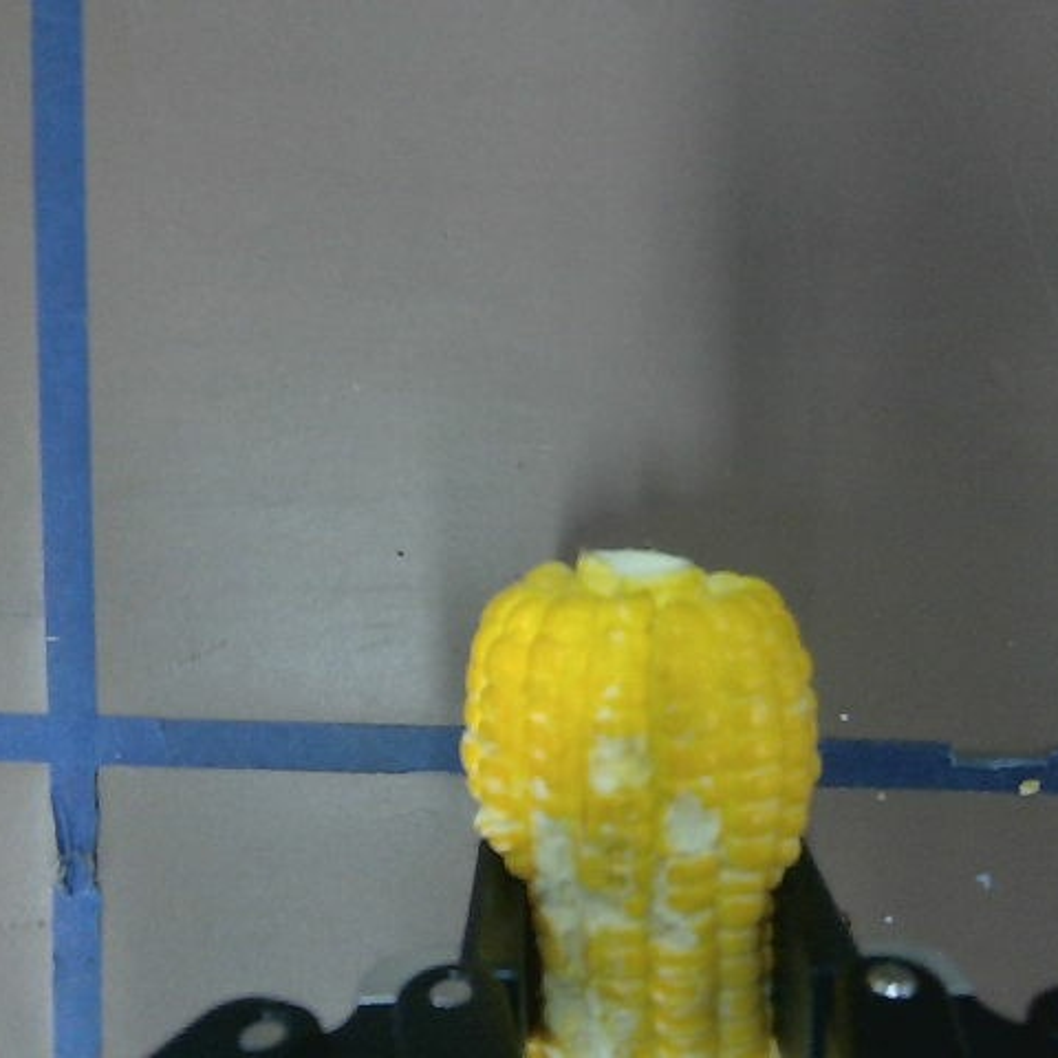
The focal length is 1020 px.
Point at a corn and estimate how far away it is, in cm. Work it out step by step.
Position in the image: (638, 748)
Edges: (479, 804), (807, 804)
Apparent span = 807 − 479 = 328 px
Actual span ≈ 4.3 cm
Depth = focal length × actual span ÷ apparent span = 1020 × 4.3 ÷ 328 = 13.4 cm
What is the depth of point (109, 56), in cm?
19.4
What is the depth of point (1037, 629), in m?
0.202
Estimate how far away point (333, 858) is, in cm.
20.7
